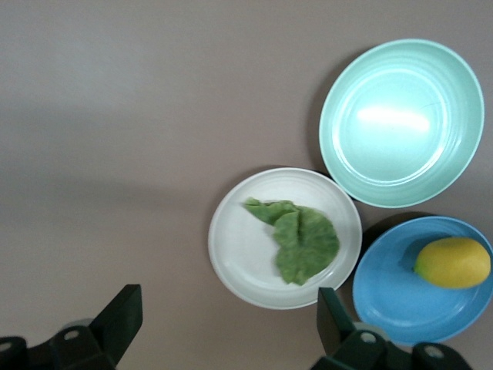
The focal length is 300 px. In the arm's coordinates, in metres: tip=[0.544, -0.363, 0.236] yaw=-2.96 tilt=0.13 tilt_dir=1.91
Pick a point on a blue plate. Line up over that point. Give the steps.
Blue plate: pixel (388, 304)
Where the gripper would land: (237, 200)
Error right in the picture: about 0.216 m
Error up in the picture: about -0.165 m
Picture right, in the arm's axes = (cos(yaw), sin(yaw)) = (cos(-2.96), sin(-2.96)) = (-0.984, -0.181)
Picture up, in the arm's axes = (-sin(yaw), cos(yaw)) = (0.181, -0.984)
Move = error right * picture right + error up * picture up = 0.216 * (-0.984, -0.181) + (-0.165) * (0.181, -0.984) = (-0.242, 0.123) m
Goal = tip + move = (0.544, -0.363) + (-0.242, 0.123) = (0.302, -0.240) m
Distance to move = sqrt((-0.242)^2 + 0.123^2) = 0.271 m
Already lined up (within 0.02 m)? 0.271 >= 0.02, so no
